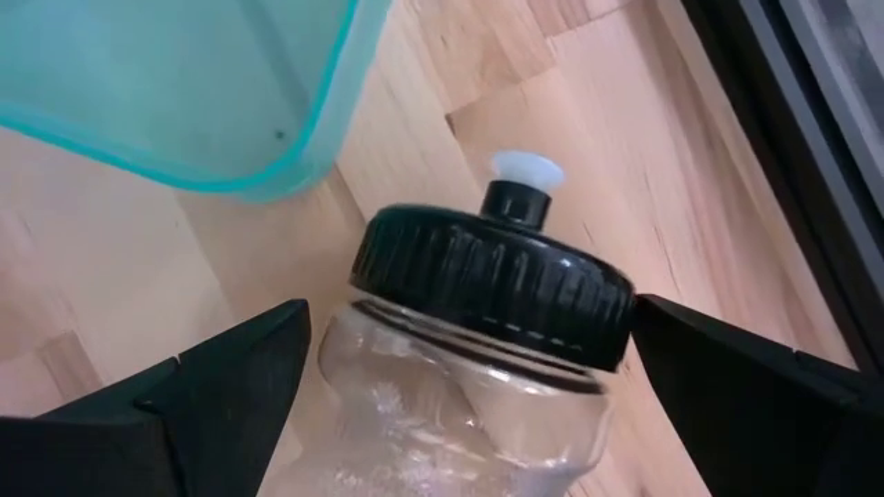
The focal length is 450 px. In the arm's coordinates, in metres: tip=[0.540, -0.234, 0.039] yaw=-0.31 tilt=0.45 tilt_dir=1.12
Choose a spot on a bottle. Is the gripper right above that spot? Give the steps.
Bottle: at (474, 345)
Where the gripper would land: (484, 322)
Offset right in the picture: about -0.005 m
Offset up in the picture: about -0.004 m
Picture right, in the arm's axes = (cos(yaw), sin(yaw)) = (cos(-0.31), sin(-0.31)) = (0.952, -0.305)
Picture up, in the arm's axes = (-sin(yaw), cos(yaw)) = (0.305, 0.952)
Move = offset right * picture right + offset up * picture up = -0.005 * (0.952, -0.305) + (-0.004) * (0.305, 0.952) = (-0.006, -0.002) m
Goal = tip + move = (0.540, -0.234) + (-0.006, -0.002) = (0.534, -0.236) m
Distance to move = sqrt((-0.006)^2 + (-0.002)^2) = 0.006 m
Lined up (within 0.02 m)? 0.006 < 0.02, so yes
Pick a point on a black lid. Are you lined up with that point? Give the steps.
Black lid: at (471, 268)
Where the gripper would land: (484, 322)
Offset right in the picture: about -0.006 m
Offset up in the picture: about 0.012 m
Picture right, in the arm's axes = (cos(yaw), sin(yaw)) = (cos(-0.31), sin(-0.31)) = (0.952, -0.305)
Picture up, in the arm's axes = (-sin(yaw), cos(yaw)) = (0.305, 0.952)
Move = offset right * picture right + offset up * picture up = -0.006 * (0.952, -0.305) + 0.012 * (0.305, 0.952) = (-0.002, 0.013) m
Goal = tip + move = (0.540, -0.234) + (-0.002, 0.013) = (0.538, -0.221) m
Distance to move = sqrt((-0.002)^2 + 0.013^2) = 0.013 m
Lined up (within 0.02 m)? 0.013 < 0.02, so yes
